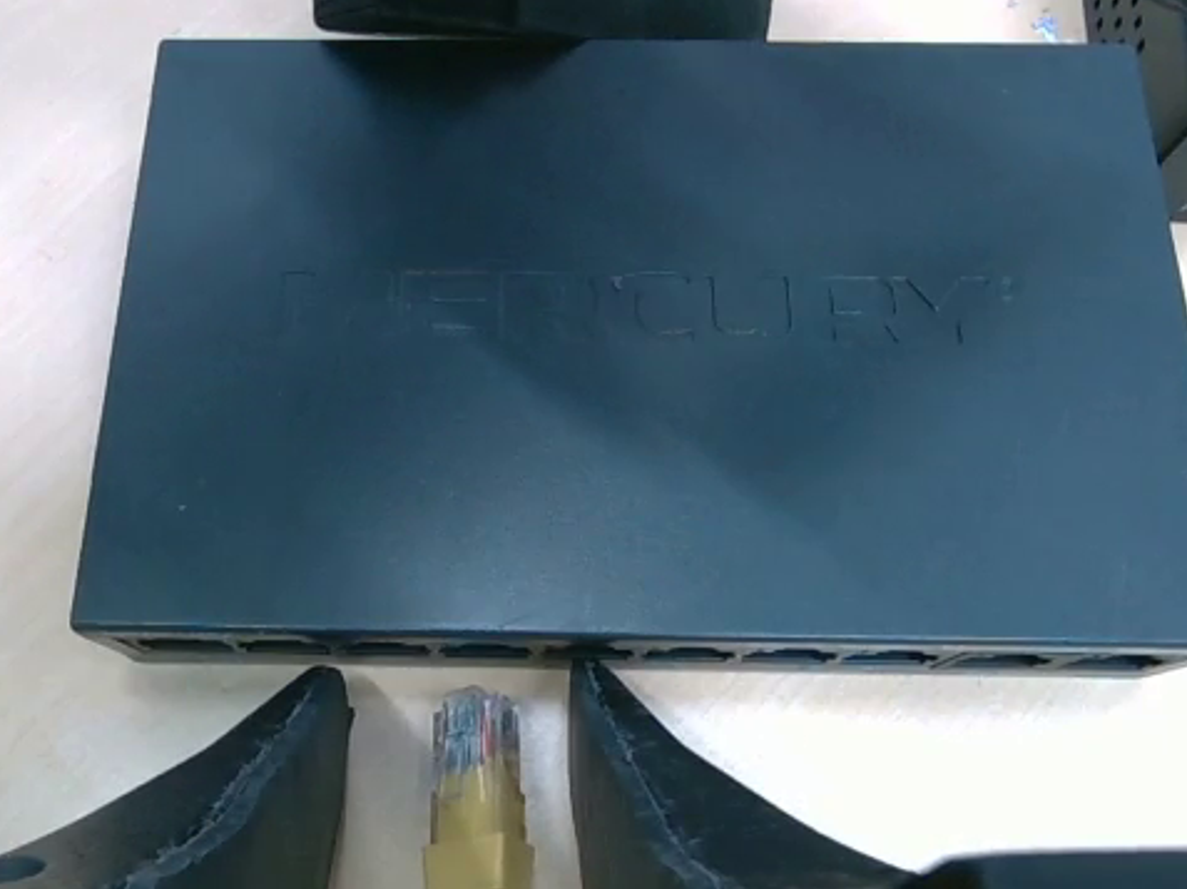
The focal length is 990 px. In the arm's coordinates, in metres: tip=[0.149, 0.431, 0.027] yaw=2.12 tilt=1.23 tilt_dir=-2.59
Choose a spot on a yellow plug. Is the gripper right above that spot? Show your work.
Yellow plug: pixel (476, 855)
Going straight down, the gripper lands at: (456, 689)
Error right in the picture ≈ 0.003 m
Error up in the picture ≈ -0.024 m
Picture right, in the arm's axes = (cos(yaw), sin(yaw)) = (cos(2.12), sin(2.12)) = (-0.522, 0.853)
Picture up, in the arm's axes = (-sin(yaw), cos(yaw)) = (-0.853, -0.522)
Move = error right * picture right + error up * picture up = 0.003 * (-0.522, 0.853) + (-0.024) * (-0.853, -0.522) = (0.019, 0.015) m
Goal = tip + move = (0.149, 0.431) + (0.019, 0.015) = (0.168, 0.446) m
Length of the move = sqrt(0.019^2 + 0.015^2) = 0.024 m
Lined up (within 0.02 m)? 0.024 >= 0.02, so no
